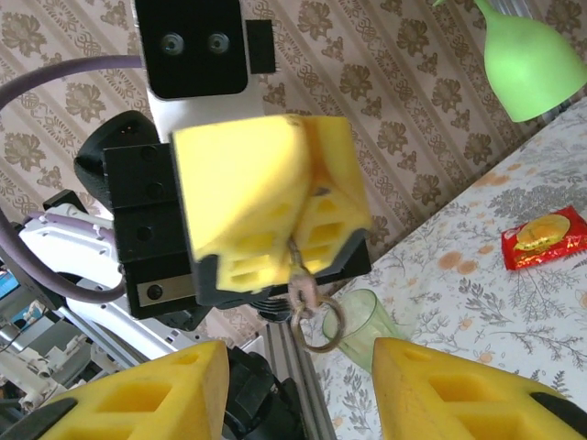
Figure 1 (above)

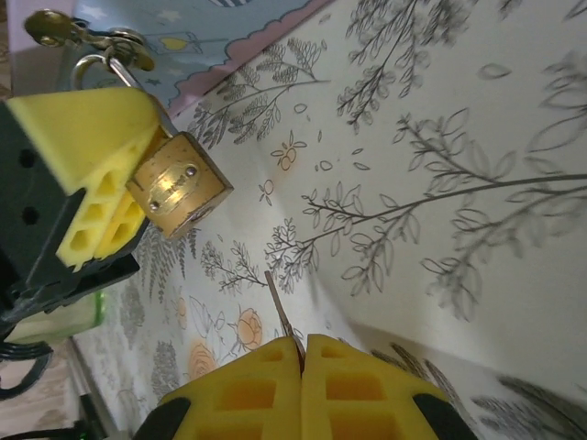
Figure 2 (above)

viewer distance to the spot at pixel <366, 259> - 96 mm
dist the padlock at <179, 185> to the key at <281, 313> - 56 mm
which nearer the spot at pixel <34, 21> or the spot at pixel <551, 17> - The spot at pixel <551, 17>
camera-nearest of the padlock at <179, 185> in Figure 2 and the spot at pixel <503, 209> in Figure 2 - The spot at pixel <503, 209> in Figure 2
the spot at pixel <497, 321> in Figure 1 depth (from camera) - 414 mm
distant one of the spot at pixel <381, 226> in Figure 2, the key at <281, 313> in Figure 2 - The key at <281, 313> in Figure 2
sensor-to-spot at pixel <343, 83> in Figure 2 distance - 102 mm
